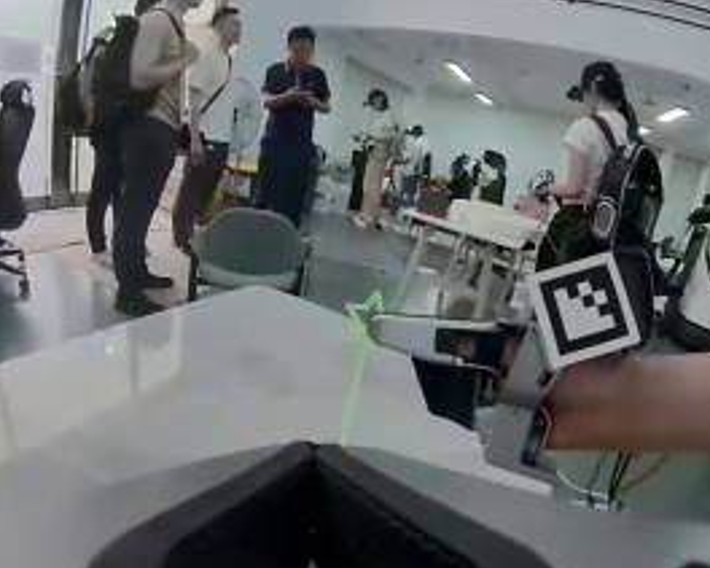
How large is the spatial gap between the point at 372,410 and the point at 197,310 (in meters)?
0.376

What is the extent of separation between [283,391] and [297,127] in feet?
9.166

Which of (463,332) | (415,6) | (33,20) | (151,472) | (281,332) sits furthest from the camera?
(415,6)

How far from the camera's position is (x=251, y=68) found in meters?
4.216

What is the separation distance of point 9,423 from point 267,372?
0.363m

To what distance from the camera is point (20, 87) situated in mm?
1652

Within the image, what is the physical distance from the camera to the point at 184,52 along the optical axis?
1.650 metres

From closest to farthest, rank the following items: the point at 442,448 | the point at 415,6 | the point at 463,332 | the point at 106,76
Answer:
the point at 463,332, the point at 442,448, the point at 106,76, the point at 415,6

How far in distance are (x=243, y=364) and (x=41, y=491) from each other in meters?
0.342

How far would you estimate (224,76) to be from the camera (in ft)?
8.157

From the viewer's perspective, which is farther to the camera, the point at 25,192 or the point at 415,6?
the point at 415,6

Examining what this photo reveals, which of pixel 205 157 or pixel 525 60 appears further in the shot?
pixel 525 60

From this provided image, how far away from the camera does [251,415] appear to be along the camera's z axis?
52.2 cm

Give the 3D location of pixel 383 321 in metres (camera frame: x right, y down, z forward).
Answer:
(0.023, 0.031, 0.335)

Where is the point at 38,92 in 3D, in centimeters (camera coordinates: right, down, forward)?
(-263.3, -158.2, 260.3)

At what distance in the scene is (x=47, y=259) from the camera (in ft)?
7.486

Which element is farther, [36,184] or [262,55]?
[262,55]

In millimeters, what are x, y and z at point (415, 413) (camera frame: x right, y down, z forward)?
(93, 195, 610)

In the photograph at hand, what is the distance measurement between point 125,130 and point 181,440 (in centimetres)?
177.8

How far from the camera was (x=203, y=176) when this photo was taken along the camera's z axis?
2681 millimetres

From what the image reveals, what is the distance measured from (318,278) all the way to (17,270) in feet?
7.021

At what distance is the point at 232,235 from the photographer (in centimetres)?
144.4

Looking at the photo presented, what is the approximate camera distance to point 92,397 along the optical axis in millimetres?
460
